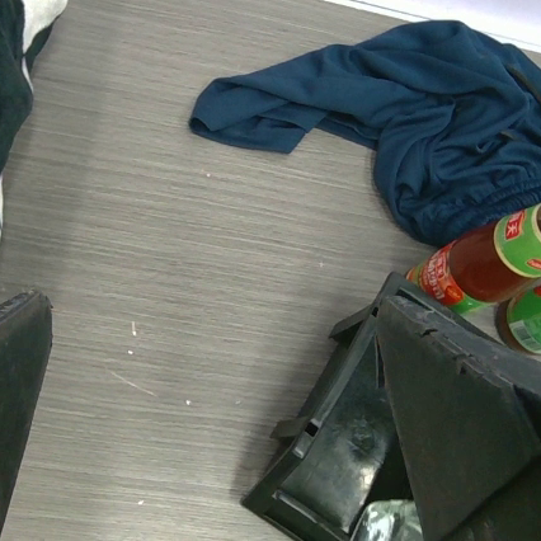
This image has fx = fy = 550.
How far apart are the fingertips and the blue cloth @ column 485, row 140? 40.7 cm
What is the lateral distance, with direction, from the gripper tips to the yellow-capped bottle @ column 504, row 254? right 17.7 cm
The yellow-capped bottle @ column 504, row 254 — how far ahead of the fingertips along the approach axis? 12.7 cm
